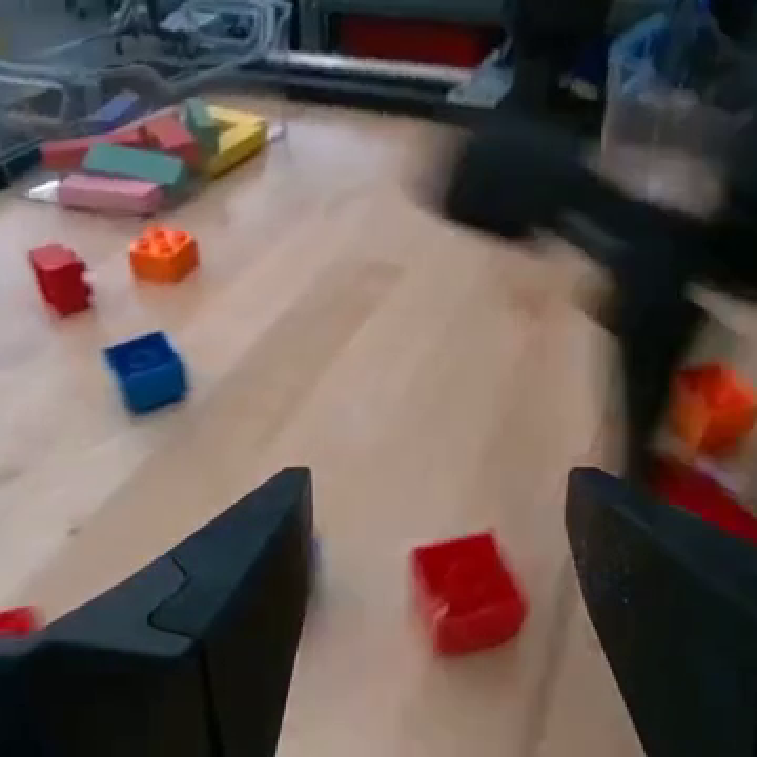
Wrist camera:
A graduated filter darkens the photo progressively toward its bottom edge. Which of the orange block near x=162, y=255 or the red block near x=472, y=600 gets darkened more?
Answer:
the red block
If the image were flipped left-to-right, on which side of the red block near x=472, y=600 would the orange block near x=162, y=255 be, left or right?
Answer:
right
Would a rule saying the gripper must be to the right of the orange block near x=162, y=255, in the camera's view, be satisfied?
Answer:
yes
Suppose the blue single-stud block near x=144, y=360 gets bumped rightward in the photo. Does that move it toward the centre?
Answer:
yes
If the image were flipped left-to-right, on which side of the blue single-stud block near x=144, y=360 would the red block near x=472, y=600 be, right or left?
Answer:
left
